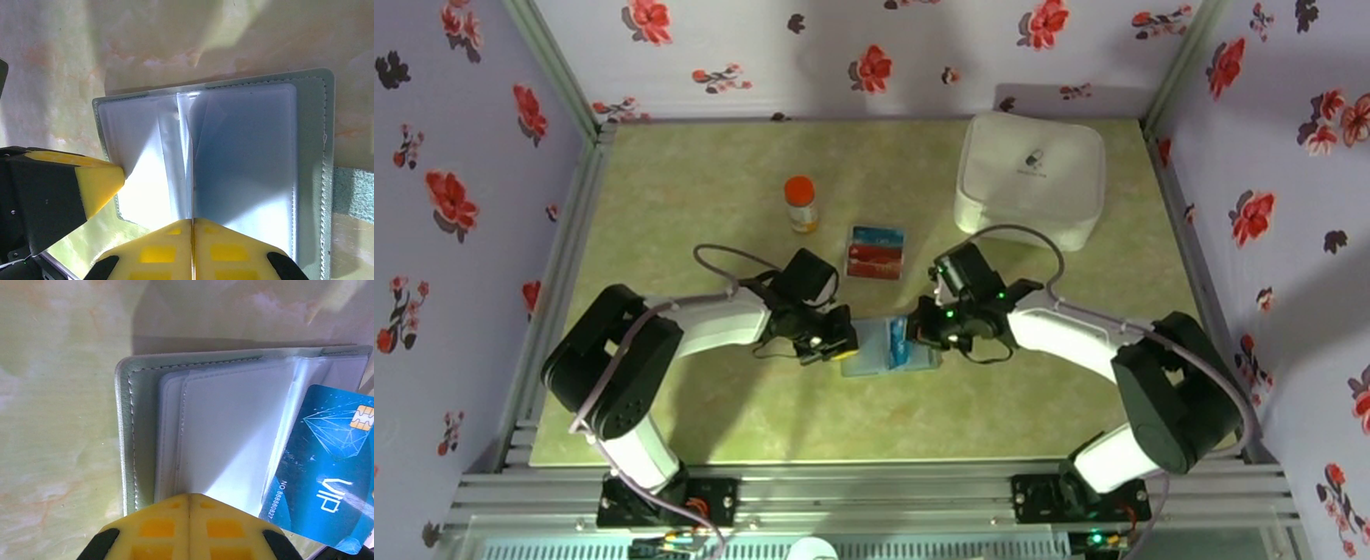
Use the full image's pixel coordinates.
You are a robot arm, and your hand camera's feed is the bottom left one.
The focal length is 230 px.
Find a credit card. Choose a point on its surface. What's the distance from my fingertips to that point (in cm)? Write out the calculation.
Where the fingertips would meet: pixel (189, 491), depth ≈ 9.5 cm
Credit card: pixel (324, 472), depth ≈ 11.9 cm
Forward = object depth - fingertip depth = 11.9 - 9.5 = 2.4 cm
Right of the fingertips ≈ 7.1 cm
Down from the fingertips ≈ -0.2 cm
Straight-line distance = sqrt(forward^2 + right^2 + down^2) = sqrt(2.4^2 + 7.1^2 + (-0.2)^2) = 7.5 cm
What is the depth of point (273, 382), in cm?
9.8
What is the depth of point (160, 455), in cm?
7.8
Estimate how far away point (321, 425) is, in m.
0.12
